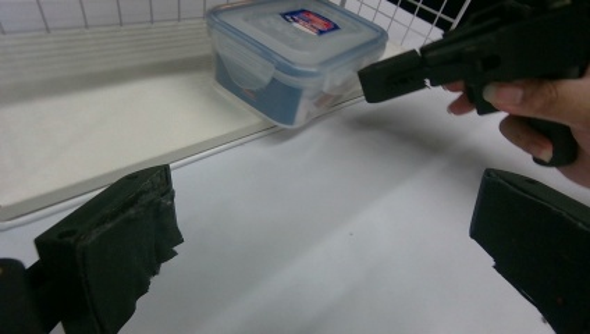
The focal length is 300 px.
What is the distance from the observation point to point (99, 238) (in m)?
0.06

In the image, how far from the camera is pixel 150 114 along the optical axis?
7.60 inches

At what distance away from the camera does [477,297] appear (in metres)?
0.17

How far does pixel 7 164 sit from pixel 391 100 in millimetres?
292

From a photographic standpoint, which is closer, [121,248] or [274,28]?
[121,248]

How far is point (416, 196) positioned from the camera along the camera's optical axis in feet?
0.71

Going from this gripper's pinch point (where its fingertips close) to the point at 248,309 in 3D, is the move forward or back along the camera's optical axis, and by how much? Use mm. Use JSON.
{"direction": "forward", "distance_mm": 27}

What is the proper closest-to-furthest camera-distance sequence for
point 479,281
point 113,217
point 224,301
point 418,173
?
point 113,217 < point 224,301 < point 479,281 < point 418,173

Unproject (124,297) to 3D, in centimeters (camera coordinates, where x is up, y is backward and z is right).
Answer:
(-2.9, -6.7, -3.8)

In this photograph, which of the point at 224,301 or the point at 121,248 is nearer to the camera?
the point at 121,248

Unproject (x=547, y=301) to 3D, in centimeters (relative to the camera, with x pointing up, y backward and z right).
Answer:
(-3.1, -6.9, 5.8)

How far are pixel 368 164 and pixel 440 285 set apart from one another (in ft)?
0.31

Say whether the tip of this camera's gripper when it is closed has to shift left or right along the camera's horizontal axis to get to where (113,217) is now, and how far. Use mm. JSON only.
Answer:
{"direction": "left", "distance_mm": 49}

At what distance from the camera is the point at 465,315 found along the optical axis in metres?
0.16

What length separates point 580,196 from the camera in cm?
26.1

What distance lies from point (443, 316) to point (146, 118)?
206mm

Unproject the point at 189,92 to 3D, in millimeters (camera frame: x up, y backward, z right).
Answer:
(54, -218, -76)

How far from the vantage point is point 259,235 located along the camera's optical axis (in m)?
0.17

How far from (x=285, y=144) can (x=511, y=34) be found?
5.80 inches

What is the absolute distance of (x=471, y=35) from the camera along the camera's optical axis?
0.609 feet

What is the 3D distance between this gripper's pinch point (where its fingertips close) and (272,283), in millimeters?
67

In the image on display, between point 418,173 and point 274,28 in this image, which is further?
point 418,173

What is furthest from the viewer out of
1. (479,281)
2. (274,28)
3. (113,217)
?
(274,28)

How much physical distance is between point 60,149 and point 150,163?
0.04 m

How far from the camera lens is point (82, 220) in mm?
61

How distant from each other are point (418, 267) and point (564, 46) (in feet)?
0.46

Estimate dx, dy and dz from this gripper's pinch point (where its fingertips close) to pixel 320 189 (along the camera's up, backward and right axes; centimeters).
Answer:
(-0.8, -8.8, 0.7)
